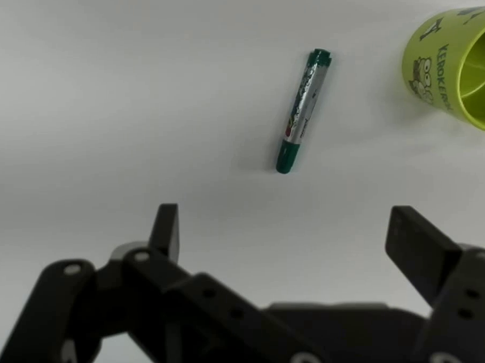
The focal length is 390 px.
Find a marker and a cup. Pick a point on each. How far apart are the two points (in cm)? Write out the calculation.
Marker: at (303, 109), depth ≈ 35.9 cm
Cup: at (435, 65), depth ≈ 29.7 cm
Gap in the image plane ≈ 8.8 cm
Depth gap = 35.9 − 29.7 = 6.2 cm
Total distance = √(gap in the image plane² + depth gap²) = √(8.8² + 6.2²) = 10.8 cm
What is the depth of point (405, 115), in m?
0.373
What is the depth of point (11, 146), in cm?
40.6
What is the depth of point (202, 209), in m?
0.423
